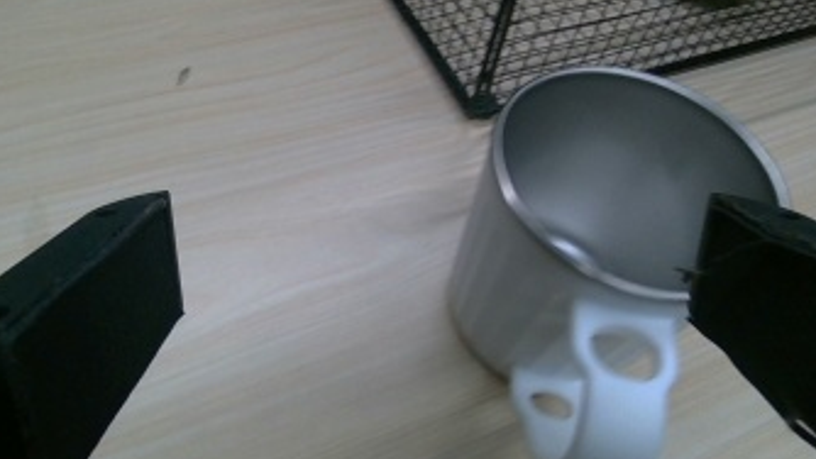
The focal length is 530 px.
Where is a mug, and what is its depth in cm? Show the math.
Location: (616, 150)
Edge pixels: (516, 407), (681, 86)
Apparent size = sqrt((681 - 516)^2 + (407 - 86)^2) = 361 px
True size: about 12.6 cm
Distance from the camera = focal length * true size / apparent size = 530 * 12.6 / 361 = 18.5 cm
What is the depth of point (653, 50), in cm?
34.5
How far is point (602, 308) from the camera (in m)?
0.149
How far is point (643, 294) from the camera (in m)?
0.143
